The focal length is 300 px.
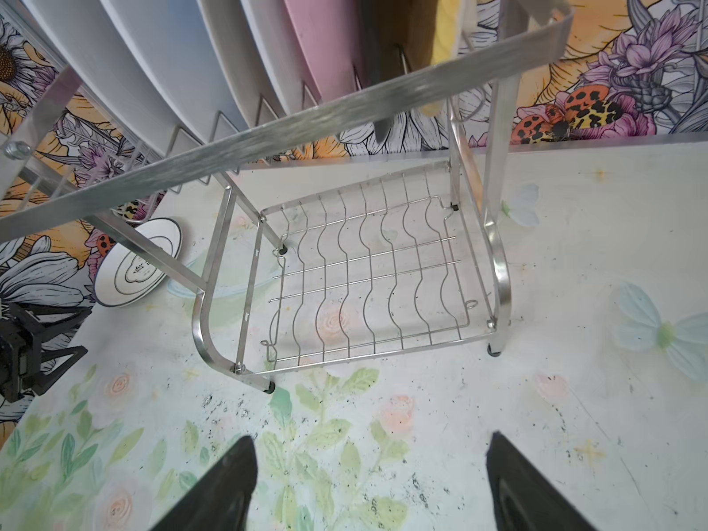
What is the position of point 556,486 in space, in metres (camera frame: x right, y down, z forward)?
(0.203, 0.206, 0.277)

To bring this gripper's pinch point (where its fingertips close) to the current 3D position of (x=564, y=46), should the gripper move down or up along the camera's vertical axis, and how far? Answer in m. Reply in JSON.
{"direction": "up", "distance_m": 0.125}

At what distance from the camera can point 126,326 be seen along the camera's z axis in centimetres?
55.2

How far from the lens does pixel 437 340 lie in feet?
1.25

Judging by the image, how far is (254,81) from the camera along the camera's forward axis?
0.469ft

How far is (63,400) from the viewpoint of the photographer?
0.51 meters

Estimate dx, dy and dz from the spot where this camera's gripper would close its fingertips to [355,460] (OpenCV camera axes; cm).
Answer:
(-0.3, 16.0, 24.9)

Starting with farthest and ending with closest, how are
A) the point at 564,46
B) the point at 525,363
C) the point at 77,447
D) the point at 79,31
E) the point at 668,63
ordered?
the point at 77,447, the point at 668,63, the point at 525,363, the point at 79,31, the point at 564,46

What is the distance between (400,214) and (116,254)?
0.58 meters

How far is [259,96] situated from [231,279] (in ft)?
1.43

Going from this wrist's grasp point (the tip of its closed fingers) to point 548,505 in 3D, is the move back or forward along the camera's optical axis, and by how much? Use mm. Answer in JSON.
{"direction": "back", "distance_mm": 32}

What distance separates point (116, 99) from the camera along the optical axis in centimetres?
14.4

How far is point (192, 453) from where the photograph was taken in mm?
402

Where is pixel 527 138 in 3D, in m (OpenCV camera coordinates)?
(0.310, -0.209, 0.518)

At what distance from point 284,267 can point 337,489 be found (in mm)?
313

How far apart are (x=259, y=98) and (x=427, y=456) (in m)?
0.35

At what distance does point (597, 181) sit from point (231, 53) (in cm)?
51.1

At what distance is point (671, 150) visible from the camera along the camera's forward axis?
0.42m

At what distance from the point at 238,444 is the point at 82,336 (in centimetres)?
67.1

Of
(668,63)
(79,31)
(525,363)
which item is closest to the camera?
(79,31)

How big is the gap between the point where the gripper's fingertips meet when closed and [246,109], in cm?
14.5

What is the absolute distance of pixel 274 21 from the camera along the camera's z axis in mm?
122

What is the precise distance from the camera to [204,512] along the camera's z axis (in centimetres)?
6.5

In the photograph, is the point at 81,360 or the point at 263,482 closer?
the point at 263,482

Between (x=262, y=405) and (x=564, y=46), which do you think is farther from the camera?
(x=262, y=405)

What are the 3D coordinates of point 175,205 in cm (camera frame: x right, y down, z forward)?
(-39.6, -12.3, 69.8)

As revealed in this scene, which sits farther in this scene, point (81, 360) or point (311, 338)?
point (81, 360)
